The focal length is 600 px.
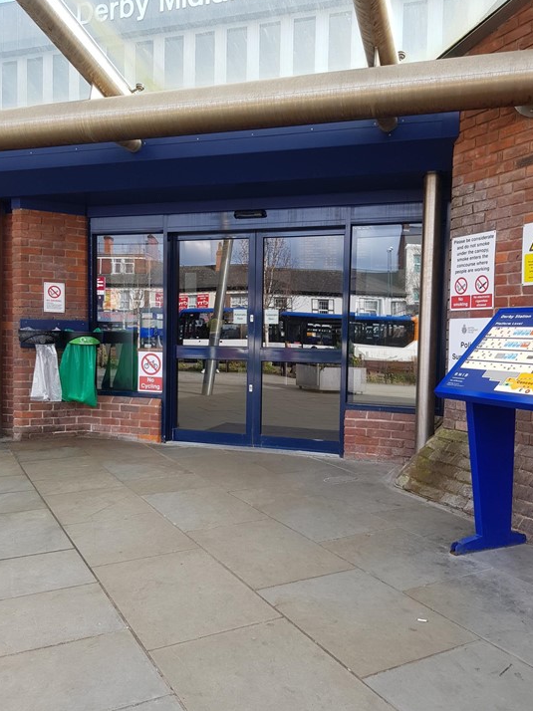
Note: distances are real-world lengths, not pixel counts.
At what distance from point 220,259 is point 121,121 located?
2680 mm

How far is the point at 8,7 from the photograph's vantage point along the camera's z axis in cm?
455

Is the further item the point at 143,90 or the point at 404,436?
the point at 404,436

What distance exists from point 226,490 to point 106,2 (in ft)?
12.7

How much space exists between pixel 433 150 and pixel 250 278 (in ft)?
7.80

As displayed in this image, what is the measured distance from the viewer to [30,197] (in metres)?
6.92

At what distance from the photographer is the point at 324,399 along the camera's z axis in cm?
671

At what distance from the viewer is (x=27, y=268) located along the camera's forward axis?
702cm

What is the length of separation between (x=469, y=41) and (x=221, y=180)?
250cm

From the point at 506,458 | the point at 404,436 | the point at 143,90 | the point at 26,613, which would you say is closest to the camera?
the point at 26,613

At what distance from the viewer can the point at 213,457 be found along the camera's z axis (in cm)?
637

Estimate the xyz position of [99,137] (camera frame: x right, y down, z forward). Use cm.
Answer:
(-127, -166, 461)

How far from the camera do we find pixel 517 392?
11.3 feet

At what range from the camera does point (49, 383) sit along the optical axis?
6998mm

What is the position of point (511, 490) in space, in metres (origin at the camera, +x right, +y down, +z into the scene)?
(1.60, 0.88, 3.96)

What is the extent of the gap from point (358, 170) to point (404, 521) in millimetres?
3183

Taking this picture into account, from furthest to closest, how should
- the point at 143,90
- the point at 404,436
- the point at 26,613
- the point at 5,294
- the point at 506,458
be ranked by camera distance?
1. the point at 5,294
2. the point at 404,436
3. the point at 143,90
4. the point at 506,458
5. the point at 26,613

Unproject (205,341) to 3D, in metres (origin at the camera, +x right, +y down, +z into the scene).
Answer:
(-0.71, -0.17, 7.03)

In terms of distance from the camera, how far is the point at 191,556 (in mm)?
3683

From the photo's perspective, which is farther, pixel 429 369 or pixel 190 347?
pixel 190 347

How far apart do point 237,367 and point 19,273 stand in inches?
109

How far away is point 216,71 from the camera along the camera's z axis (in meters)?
4.72

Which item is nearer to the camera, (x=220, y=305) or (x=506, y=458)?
(x=506, y=458)
